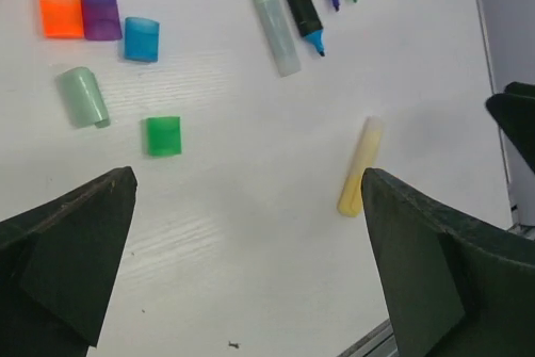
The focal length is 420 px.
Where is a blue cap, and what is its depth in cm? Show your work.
Position in the image: (141, 32)
Endpoints: (142, 18), (142, 61)
Apparent size = 61 - 18 = 43 px
Actual size: about 3.2 cm
Distance from the camera = focal length * actual size / apparent size = 420 * 3.2 / 43 = 31.3 cm
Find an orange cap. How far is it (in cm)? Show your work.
Position in the image: (61, 5)
Endpoints: (41, 16), (81, 12)
Apparent size = sqrt((81 - 41)^2 + (16 - 12)^2) = 40 px
Actual size: about 2.6 cm
Distance from the camera = focal length * actual size / apparent size = 420 * 2.6 / 40 = 27.3 cm
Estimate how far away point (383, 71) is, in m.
0.500
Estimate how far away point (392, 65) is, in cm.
51.2
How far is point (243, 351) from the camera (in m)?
0.365
